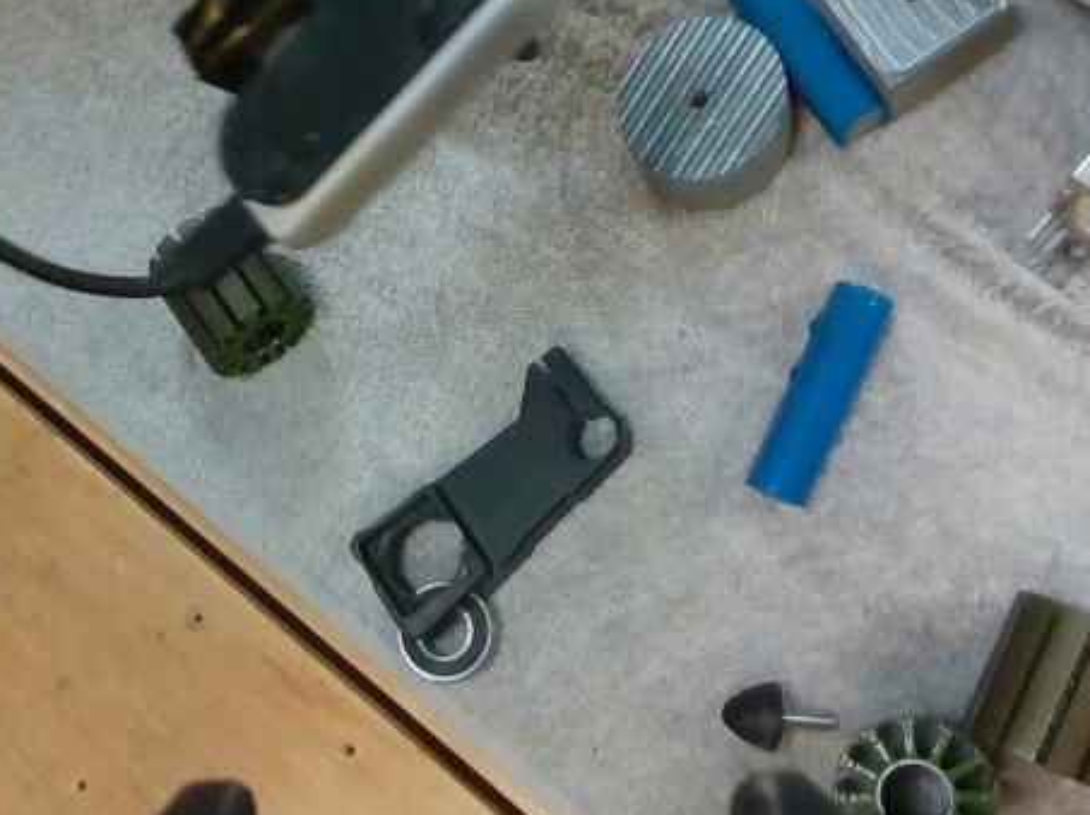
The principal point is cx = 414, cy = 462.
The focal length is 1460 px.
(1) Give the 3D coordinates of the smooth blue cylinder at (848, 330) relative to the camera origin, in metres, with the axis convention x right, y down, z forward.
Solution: [0.123, -0.038, 0.418]
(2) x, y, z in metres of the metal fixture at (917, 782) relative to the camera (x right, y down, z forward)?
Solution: [0.128, 0.081, 0.375]
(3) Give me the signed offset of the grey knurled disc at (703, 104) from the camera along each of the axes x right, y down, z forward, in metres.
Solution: [0.084, -0.105, 0.428]
